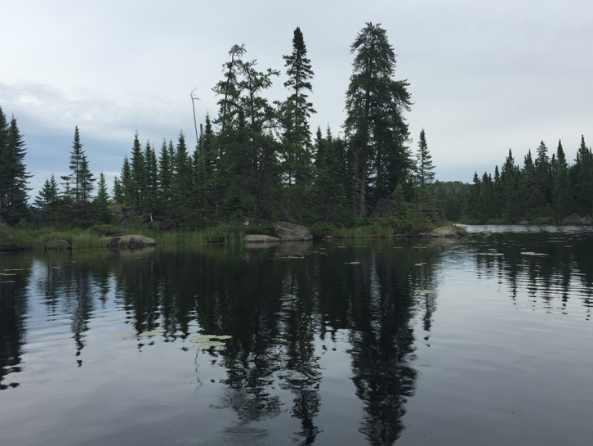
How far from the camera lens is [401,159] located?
60670mm

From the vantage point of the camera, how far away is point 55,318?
10705 mm

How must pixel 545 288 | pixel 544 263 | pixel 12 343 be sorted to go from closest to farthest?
pixel 12 343
pixel 545 288
pixel 544 263

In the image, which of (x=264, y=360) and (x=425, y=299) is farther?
(x=425, y=299)

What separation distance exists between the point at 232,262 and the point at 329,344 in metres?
16.2

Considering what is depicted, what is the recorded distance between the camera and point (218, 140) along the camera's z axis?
45.7 m

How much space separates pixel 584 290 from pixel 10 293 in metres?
18.4

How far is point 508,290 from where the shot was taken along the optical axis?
43.5 feet

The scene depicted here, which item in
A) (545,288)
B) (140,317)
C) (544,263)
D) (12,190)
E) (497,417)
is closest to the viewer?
(497,417)

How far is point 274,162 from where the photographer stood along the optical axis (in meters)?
46.4

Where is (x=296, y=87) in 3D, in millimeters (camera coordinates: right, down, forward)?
(-46, -17796, 56265)

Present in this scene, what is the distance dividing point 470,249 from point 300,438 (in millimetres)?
28269

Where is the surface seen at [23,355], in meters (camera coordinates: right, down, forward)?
(-4.93, 2.38, 7.75)

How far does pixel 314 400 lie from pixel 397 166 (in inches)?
2334

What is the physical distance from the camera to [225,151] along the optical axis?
46522 millimetres

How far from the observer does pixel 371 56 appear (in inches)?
2227

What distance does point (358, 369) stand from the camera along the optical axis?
258 inches

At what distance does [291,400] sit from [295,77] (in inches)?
2166

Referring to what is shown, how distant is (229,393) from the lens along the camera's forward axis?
573cm

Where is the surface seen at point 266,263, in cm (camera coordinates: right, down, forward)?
(-156, 209, 2263)

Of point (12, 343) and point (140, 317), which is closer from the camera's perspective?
point (12, 343)

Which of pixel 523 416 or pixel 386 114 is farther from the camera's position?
pixel 386 114

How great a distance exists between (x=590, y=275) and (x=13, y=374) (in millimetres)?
17659
